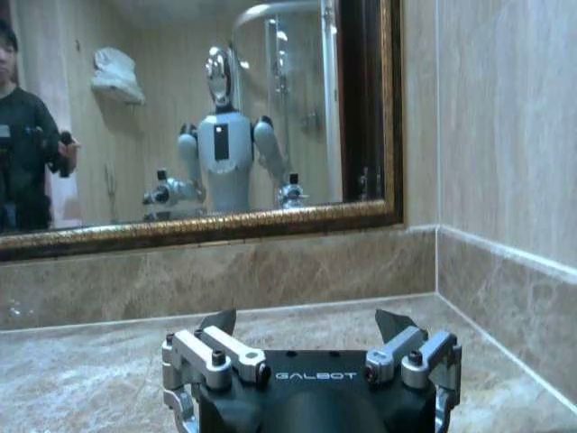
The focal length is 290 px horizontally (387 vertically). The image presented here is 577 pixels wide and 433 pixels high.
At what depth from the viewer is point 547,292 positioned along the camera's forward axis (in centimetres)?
40.3

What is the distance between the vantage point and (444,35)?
2.058 ft

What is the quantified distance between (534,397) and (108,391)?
62.1cm

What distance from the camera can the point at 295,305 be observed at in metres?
0.692

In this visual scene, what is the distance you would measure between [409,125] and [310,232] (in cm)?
29.4

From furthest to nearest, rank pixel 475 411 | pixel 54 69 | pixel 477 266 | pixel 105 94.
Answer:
pixel 105 94 > pixel 54 69 > pixel 477 266 > pixel 475 411

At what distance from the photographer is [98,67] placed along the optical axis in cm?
236.5

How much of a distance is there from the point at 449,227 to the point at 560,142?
0.903ft

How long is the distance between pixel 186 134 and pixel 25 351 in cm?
103.1

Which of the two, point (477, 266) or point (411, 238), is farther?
point (411, 238)

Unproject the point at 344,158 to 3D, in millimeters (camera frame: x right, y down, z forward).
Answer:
(317, -279, 1721)

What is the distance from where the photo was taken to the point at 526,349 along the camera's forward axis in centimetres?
43.7

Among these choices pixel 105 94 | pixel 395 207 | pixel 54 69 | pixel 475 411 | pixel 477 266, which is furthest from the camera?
pixel 105 94

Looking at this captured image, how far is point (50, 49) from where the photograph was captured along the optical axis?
2.051 meters

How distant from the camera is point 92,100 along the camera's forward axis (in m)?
2.317

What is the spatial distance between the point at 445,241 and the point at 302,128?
2.310m

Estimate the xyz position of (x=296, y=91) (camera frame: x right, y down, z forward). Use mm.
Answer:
(54, -957, 2874)

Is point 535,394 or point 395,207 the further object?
point 395,207

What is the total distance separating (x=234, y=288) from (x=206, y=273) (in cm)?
7.1

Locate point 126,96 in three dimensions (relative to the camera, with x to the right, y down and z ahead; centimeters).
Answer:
(-144.8, -83.2, 257.9)

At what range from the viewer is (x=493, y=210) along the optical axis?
20.22 inches

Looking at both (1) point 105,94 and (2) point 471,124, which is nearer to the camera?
(2) point 471,124

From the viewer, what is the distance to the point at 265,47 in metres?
2.775
